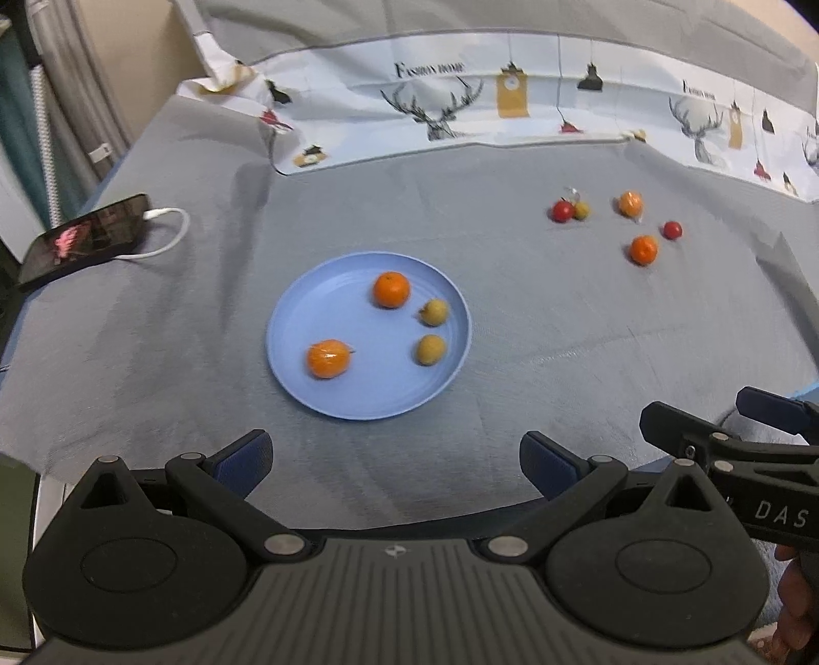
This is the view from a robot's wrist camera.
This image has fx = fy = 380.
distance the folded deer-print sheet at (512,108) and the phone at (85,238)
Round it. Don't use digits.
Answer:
Seventy-two centimetres
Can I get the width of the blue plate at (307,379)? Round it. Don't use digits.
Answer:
Twenty centimetres
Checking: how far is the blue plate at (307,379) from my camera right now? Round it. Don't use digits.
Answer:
Thirty-five centimetres
